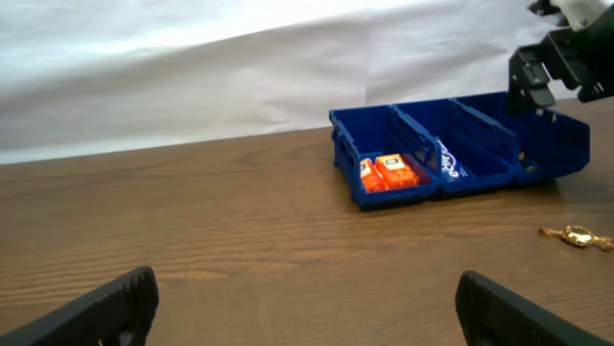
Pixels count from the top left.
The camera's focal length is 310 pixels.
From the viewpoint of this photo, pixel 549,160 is 42 centimetres away.
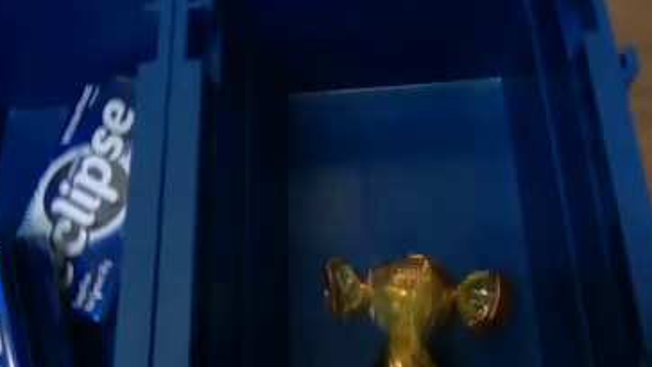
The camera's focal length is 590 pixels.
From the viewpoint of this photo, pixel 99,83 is 21 centimetres away.
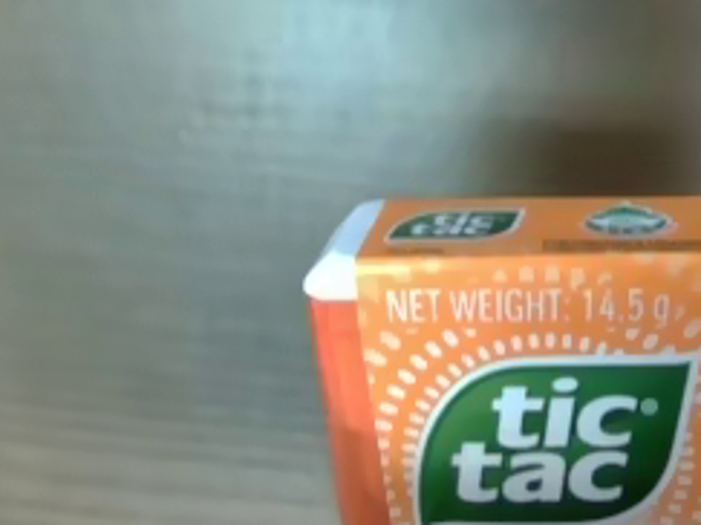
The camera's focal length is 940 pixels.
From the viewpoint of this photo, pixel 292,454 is 14 centimetres away.
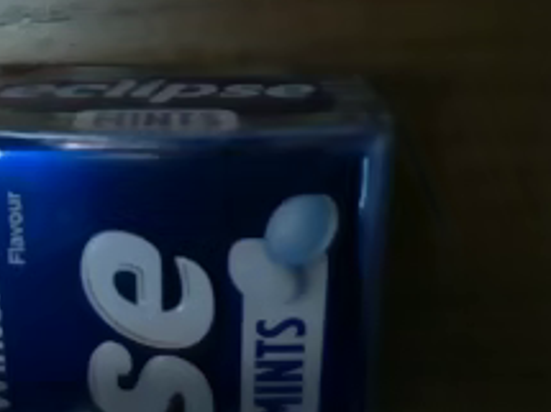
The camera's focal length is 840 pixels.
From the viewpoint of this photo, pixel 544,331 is 10 centimetres away.
